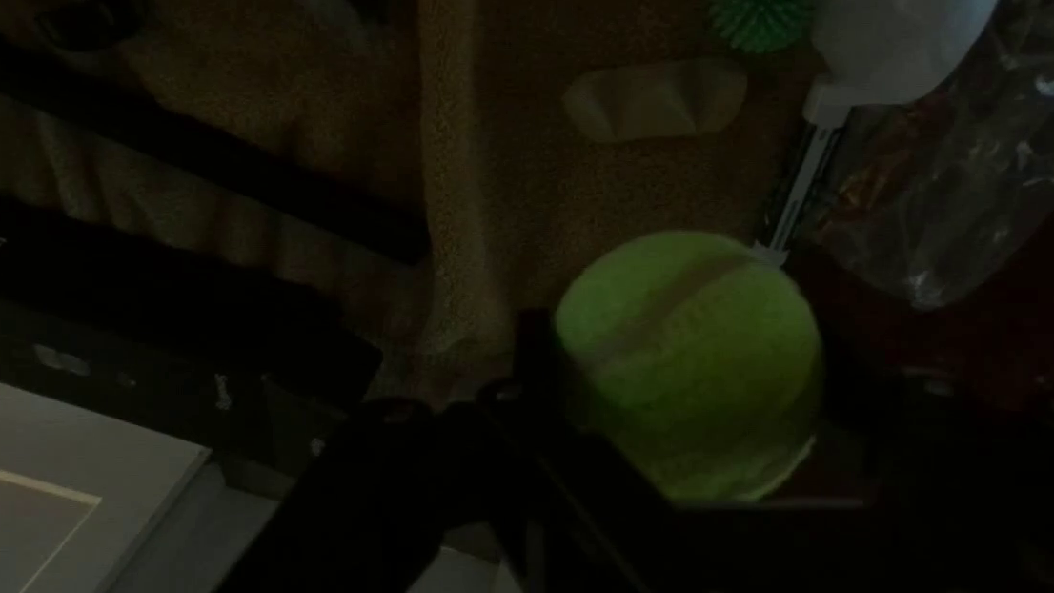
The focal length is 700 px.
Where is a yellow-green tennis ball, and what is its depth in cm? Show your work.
Location: (683, 317)
Edges: (574, 366), (820, 366)
Size in the image = 820 − 574 = 246 px
True size ≈ 5.0 cm
Distance from the camera = focal length × true size ÷ size in the image = 700 × 5.0 ÷ 246 = 14.2 cm
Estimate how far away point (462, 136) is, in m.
0.311
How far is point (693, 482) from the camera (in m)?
0.136
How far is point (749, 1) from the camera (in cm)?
25.0
